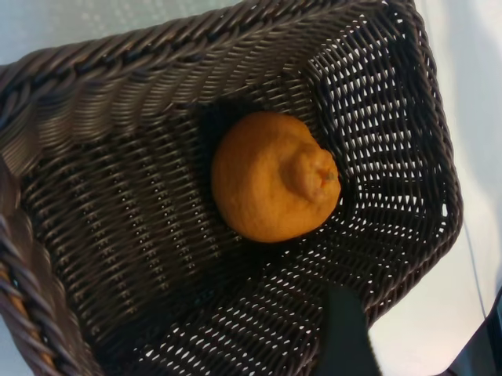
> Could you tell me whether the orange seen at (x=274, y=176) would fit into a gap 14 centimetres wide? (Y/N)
Y
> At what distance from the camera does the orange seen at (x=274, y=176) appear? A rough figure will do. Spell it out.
Eighteen centimetres
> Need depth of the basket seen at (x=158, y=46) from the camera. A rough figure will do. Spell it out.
Thirteen centimetres
